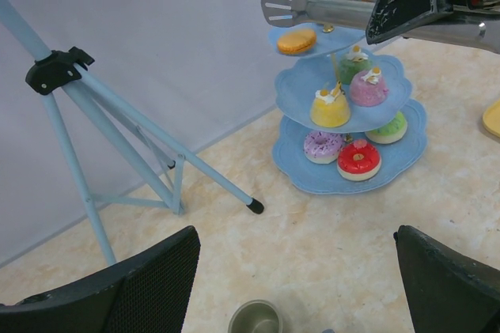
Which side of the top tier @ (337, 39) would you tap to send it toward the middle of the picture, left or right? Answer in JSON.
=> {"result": "right"}
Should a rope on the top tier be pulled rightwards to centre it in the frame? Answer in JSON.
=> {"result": "no"}
